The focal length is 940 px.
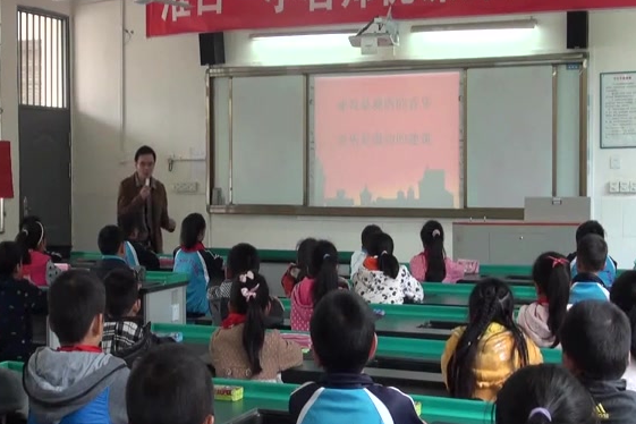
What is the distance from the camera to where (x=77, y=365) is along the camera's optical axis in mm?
2297

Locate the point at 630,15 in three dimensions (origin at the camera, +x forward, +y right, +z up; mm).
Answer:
(7935, 2616, 1646)

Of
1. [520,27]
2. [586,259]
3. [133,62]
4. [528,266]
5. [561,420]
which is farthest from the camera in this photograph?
[133,62]

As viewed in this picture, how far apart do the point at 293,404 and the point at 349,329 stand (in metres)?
0.23

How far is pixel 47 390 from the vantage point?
2.26 meters

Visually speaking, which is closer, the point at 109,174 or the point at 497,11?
the point at 497,11

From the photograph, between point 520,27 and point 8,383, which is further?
point 520,27

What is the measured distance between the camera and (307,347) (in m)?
3.53

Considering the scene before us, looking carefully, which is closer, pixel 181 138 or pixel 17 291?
pixel 17 291

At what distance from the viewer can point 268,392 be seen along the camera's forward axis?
276 centimetres

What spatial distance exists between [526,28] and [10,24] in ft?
16.0

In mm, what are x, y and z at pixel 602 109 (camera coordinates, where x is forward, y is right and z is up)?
(8032, 2408, 869)

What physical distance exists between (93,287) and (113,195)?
7437 millimetres

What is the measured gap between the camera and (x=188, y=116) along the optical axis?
940 centimetres

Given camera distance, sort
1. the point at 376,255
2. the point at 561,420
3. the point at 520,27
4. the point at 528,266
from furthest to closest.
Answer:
the point at 520,27 > the point at 528,266 > the point at 376,255 > the point at 561,420

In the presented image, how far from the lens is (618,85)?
7975 millimetres

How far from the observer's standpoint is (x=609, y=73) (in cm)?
800

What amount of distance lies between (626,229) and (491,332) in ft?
18.5

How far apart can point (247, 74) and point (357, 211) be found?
5.63 feet

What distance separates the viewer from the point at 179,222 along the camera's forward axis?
950 centimetres

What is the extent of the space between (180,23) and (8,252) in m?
3.78

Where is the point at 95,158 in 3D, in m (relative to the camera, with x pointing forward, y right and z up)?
(9.82, -2.34, 0.57)

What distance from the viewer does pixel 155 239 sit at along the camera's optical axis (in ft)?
24.4
